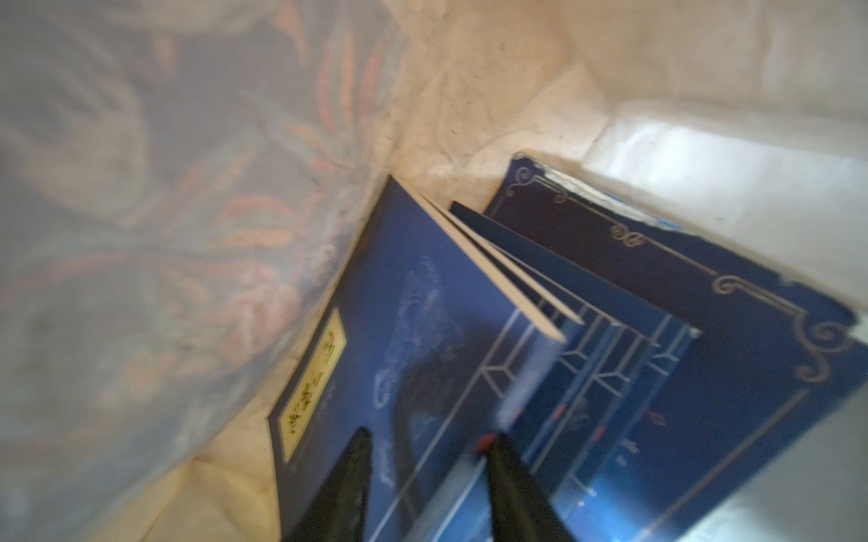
Question: depth from camera for the books at (423, 329)
Measure in mm. Format: JSON
Answer: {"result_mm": 123}

Question: sideways + vertical offset from gripper axis to the books at (423, 329)
Measure in mm. Format: JSON Use signs: + is right and down.
Answer: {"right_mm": -3, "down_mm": -13}

